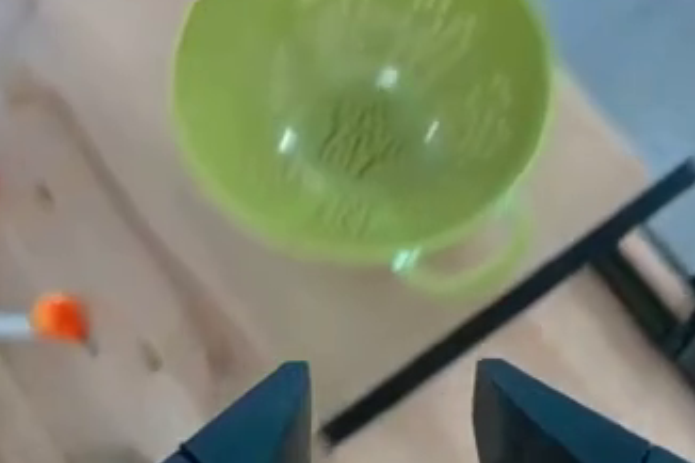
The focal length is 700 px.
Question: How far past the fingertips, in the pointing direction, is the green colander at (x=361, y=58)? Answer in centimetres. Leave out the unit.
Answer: 24.7

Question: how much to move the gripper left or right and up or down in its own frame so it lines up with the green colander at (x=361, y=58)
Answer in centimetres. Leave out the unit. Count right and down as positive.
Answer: -0.1, -3.9

